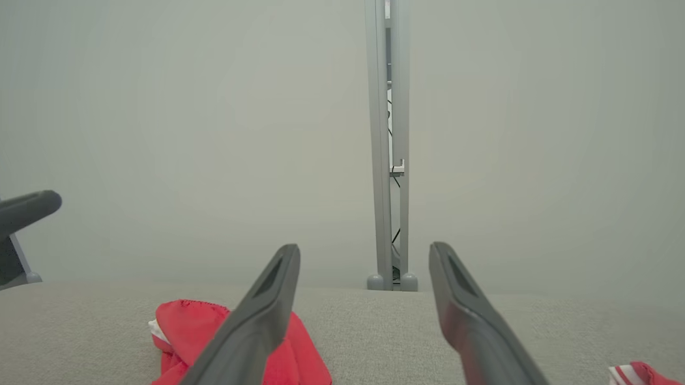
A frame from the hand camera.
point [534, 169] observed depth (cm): 61.2
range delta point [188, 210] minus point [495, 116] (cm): 17.3
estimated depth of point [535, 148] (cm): 60.1
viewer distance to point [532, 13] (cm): 54.4
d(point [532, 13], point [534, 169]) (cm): 28.0
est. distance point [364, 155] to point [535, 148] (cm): 33.4
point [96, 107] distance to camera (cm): 74.2
